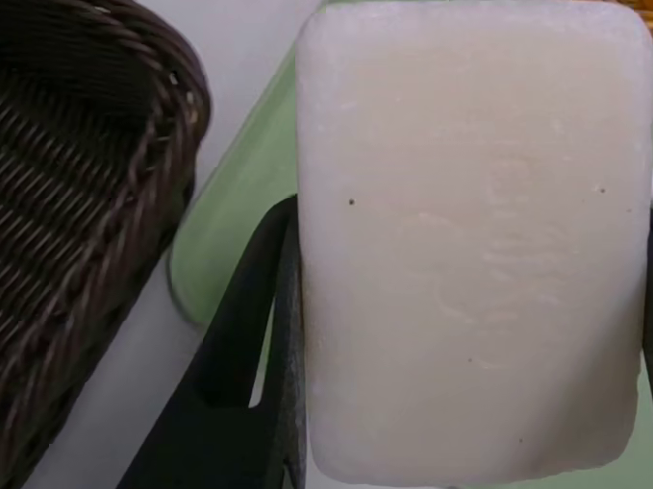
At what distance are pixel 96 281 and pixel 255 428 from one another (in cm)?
13.8

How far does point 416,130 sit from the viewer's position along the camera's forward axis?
10.6 cm

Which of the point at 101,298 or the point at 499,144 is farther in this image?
the point at 101,298

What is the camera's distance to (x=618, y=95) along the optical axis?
10.0 cm

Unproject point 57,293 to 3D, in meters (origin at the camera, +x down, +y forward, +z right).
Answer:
(0.015, 0.207, -0.083)

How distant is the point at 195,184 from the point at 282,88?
0.204 feet

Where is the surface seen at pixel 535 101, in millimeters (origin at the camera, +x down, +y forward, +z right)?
(-25, 102, 36)

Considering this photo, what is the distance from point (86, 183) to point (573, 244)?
265 mm

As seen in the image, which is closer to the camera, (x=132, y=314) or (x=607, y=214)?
(x=607, y=214)

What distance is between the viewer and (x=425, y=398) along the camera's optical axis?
115 mm

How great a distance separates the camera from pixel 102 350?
30.2 centimetres

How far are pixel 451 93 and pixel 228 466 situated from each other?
6.8 centimetres

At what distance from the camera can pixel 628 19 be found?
10.0 cm

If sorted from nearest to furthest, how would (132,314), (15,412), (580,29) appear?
(580,29) < (15,412) < (132,314)

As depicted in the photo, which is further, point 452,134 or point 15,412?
point 15,412

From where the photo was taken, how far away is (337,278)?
11.3 centimetres

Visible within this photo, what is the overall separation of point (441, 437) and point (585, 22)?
0.260 ft

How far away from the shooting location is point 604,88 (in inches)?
3.96

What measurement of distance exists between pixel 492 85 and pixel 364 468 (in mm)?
75

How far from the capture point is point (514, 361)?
4.37 inches

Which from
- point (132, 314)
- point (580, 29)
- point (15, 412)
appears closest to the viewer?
point (580, 29)

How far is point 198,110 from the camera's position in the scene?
21.1 cm

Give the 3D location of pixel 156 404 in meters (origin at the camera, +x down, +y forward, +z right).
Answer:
(0.075, 0.303, -0.078)
